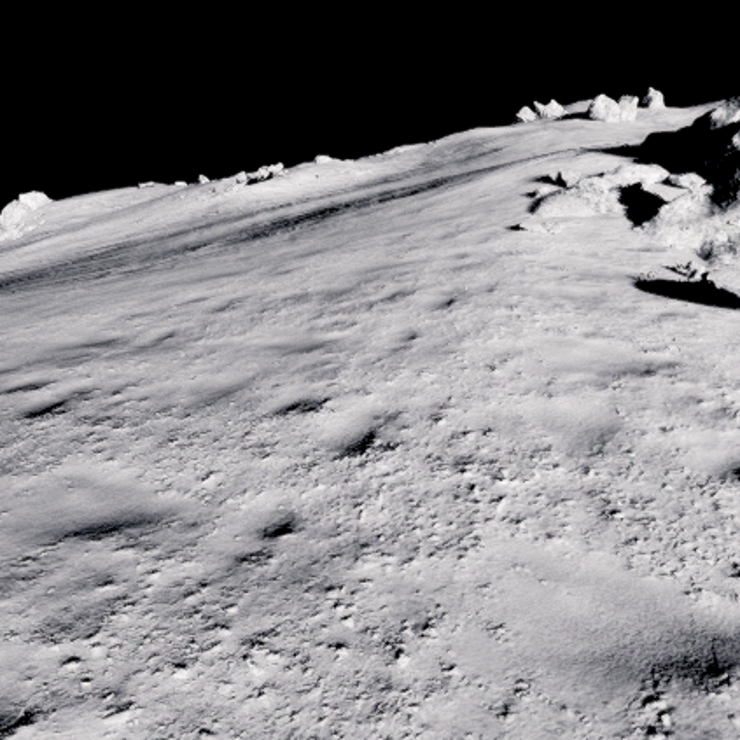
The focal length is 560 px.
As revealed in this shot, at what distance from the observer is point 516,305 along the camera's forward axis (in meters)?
8.61

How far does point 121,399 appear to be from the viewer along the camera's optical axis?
6.77 m

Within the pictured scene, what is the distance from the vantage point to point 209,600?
3.44m

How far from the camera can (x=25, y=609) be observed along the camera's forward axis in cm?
335

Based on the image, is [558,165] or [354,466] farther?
[558,165]

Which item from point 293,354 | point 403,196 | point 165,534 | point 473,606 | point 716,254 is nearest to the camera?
point 473,606

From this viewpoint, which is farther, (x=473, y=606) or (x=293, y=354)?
(x=293, y=354)

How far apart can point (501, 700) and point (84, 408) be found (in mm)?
5793

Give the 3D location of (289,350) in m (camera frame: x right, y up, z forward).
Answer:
(-1.15, 0.24, 7.90)

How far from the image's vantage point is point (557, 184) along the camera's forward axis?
54.8 ft

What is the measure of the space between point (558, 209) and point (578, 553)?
11471 millimetres

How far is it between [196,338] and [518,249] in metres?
6.40

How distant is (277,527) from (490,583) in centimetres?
167

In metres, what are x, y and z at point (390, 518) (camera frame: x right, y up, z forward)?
(0.16, -1.18, 4.33)

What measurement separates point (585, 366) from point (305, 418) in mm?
3325

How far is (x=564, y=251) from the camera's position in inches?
452

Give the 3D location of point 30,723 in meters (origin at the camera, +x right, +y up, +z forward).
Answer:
(-1.73, -1.80, 2.55)

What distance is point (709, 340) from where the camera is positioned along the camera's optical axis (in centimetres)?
757

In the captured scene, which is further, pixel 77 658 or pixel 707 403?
pixel 707 403

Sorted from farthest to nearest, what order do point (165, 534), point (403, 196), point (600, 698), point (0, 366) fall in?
point (403, 196) > point (0, 366) > point (165, 534) > point (600, 698)

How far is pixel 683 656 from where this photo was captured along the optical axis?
3.08 m

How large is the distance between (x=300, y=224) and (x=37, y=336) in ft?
36.7

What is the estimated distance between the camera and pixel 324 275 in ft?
37.9
